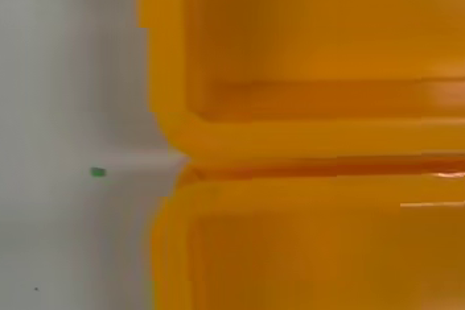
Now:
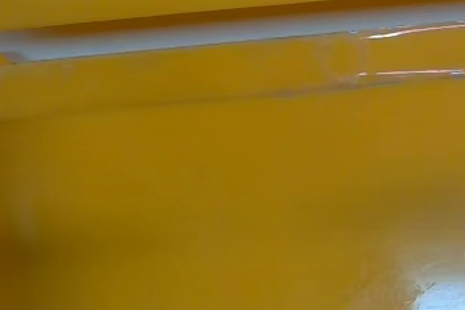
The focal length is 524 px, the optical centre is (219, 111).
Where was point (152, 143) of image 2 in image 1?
[367, 218]
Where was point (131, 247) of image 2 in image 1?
[338, 296]
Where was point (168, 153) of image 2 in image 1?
[377, 226]
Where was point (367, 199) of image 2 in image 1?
out of view
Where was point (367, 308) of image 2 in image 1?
out of view
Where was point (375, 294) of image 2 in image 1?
out of view
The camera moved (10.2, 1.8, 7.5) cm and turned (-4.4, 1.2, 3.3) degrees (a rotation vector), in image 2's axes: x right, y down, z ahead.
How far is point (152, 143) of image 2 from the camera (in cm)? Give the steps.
Same point in image 1: (367, 218)
Lens distortion: small
Without the rotation = (367, 218) rotated by (4.4, -1.2, -3.3) degrees = (358, 168)
Disparity in x = 358 - 152 = 206 px
Pixels from centre = 358 - 219 = 139 px
Depth = (focal length * move right - pixels from centre * move ahead) / disparity = (524 * 10.2 - 139 * 7.5) / 206 = (5344.8 - 1042.5) / 206 = 4302.3 / 206 = 20.9 cm
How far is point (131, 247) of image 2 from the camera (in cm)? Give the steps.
Same point in image 1: (338, 296)
Lens distortion: small
Without the rotation = (338, 296) rotated by (4.4, -1.2, -3.3) degrees = (333, 245)
Disparity in x = 333 - 131 = 202 px
Pixels from centre = 333 - 219 = 114 px
Depth = (focal length * move right - pixels from centre * move ahead) / disparity = (524 * 10.2 - 114 * 7.5) / 202 = (5344.8 - 855) / 202 = 4489.8 / 202 = 22.2 cm
